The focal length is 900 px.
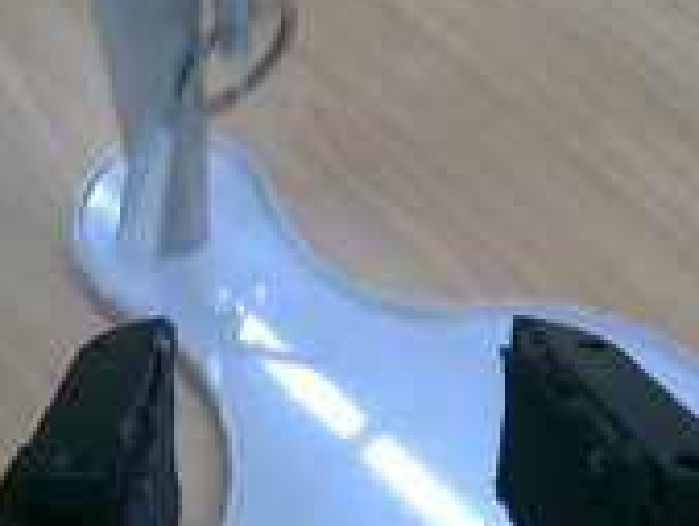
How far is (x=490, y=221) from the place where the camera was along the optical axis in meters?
0.283

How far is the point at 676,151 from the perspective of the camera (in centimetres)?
29.9

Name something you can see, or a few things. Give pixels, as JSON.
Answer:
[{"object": "metal ring", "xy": [254, 43]}]

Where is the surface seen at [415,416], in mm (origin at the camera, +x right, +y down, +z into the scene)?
(18, 42, 245)

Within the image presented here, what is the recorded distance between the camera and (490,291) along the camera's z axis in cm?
27.4

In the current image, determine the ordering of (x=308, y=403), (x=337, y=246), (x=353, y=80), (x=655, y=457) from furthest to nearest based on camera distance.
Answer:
(x=353, y=80), (x=337, y=246), (x=308, y=403), (x=655, y=457)

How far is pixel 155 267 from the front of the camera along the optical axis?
25.1 centimetres

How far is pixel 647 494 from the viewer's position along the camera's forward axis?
7.4 centimetres

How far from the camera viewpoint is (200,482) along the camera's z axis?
242 mm

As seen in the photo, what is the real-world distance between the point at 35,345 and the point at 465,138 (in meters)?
0.147

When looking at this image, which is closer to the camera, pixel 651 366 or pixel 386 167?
pixel 651 366

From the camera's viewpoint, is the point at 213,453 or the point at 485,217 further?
the point at 485,217

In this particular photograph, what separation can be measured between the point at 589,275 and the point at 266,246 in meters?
0.098

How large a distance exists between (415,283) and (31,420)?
11.9 centimetres

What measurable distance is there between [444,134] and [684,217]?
0.078m

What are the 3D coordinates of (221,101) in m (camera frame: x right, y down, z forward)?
(-0.041, -0.051, 0.288)

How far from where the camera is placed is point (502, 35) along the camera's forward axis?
0.308 m

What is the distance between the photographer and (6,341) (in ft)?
0.822
